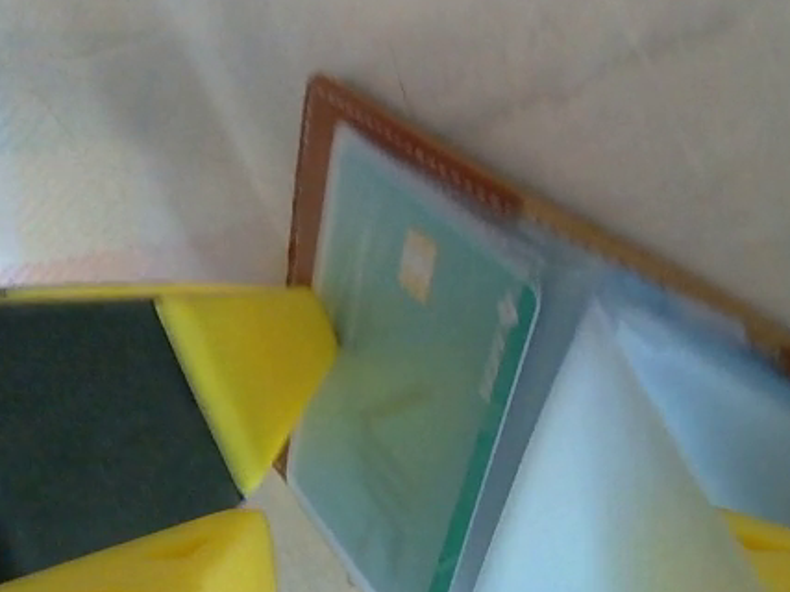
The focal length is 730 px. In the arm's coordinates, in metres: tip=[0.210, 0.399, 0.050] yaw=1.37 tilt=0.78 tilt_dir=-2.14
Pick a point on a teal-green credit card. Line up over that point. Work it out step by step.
Teal-green credit card: pixel (428, 291)
Where the gripper would land: (581, 471)
Offset right in the image: about -0.030 m
Offset up in the image: about 0.024 m
Image right, in the arm's axes = (cos(yaw), sin(yaw)) = (cos(1.37), sin(1.37)) = (0.199, 0.980)
Image up, in the arm's axes = (-sin(yaw), cos(yaw)) = (-0.980, 0.199)
Move = offset right * image right + offset up * image up = -0.030 * (0.199, 0.980) + 0.024 * (-0.980, 0.199) = (-0.029, -0.025) m
Target = tip + move = (0.210, 0.399) + (-0.029, -0.025) = (0.181, 0.374) m
Distance to move = sqrt((-0.029)^2 + (-0.025)^2) = 0.038 m
Lined up already (within 0.02 m)? 0.038 >= 0.02, so no
